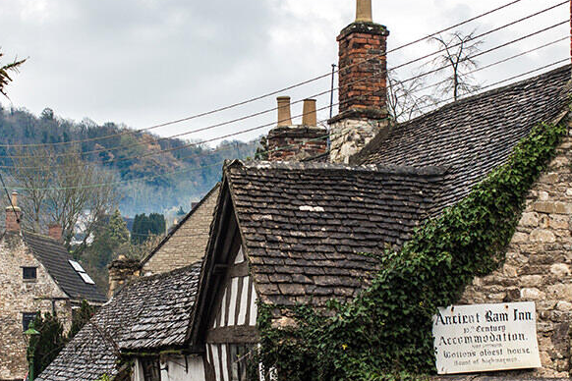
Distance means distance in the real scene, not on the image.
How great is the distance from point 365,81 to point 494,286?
8.20m

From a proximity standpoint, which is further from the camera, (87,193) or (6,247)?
(87,193)

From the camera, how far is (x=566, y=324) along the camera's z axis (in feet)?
43.1

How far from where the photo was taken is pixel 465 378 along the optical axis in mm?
10133

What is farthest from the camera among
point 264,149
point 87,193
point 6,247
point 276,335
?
point 87,193

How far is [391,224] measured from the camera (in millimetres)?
13719

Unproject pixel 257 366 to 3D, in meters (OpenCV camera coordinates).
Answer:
(-0.36, 2.28, 12.61)

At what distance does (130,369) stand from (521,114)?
8.55 metres

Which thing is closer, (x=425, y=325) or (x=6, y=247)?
(x=425, y=325)

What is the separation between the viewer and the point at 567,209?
1341 centimetres

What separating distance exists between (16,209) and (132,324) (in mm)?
35793

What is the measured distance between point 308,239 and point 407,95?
2253 centimetres

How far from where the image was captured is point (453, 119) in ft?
59.1

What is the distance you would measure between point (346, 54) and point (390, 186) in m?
6.17

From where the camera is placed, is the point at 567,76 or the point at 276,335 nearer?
the point at 276,335

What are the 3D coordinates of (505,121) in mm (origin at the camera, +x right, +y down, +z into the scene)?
(3446, -1083, 15528)

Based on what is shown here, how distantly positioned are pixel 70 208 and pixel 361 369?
67.2 metres

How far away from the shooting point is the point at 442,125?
59.2 ft

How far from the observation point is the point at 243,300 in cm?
1361

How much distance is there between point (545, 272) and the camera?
519 inches

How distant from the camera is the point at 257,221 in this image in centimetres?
1308

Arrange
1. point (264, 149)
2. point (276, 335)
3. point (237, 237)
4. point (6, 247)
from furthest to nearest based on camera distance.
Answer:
point (6, 247) → point (264, 149) → point (237, 237) → point (276, 335)

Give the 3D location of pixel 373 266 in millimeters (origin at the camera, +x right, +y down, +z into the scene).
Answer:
(1149, 999, 12835)
